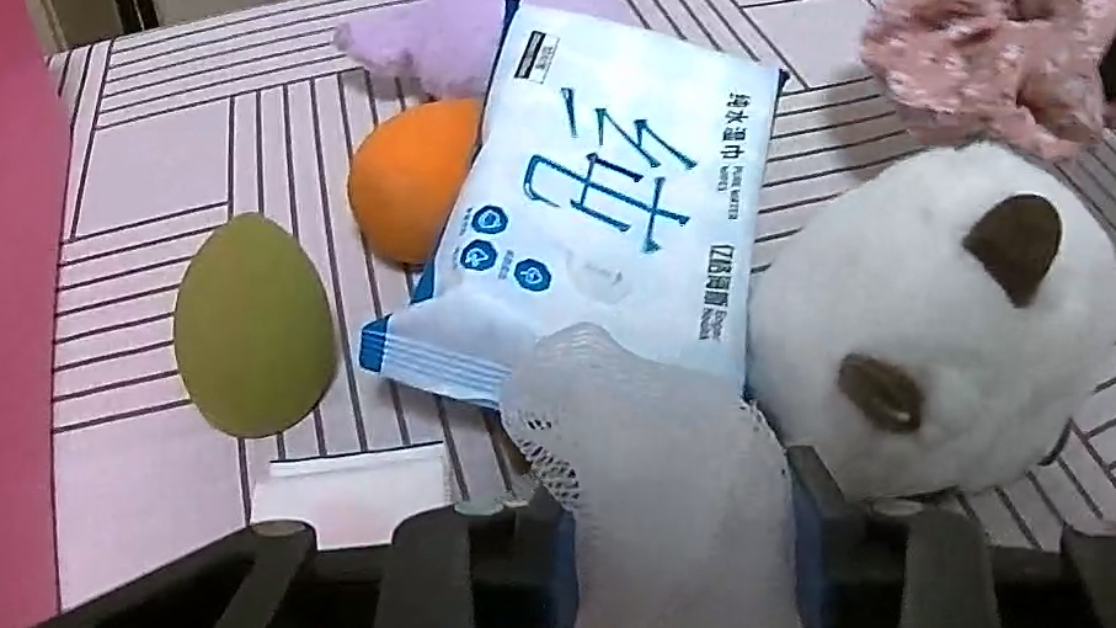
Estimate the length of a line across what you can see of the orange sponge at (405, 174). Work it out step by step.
True size ≈ 4.4 cm
Opposite edges: (372, 253), (437, 101)
Size in the image = √((437 − 372)² + (253 − 101)²) = 165 px
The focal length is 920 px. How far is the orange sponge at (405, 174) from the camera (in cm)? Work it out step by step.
Distance from the camera = focal length × true size / size in the image = 920 × 4.4 / 165 = 24.5 cm
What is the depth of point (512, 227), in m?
0.20
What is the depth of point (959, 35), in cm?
24.9
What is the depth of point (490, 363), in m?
0.19
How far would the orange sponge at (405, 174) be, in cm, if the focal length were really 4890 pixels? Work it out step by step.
Distance from the camera = focal length × true size / size in the image = 4890 × 4.4 / 165 = 130.4 cm
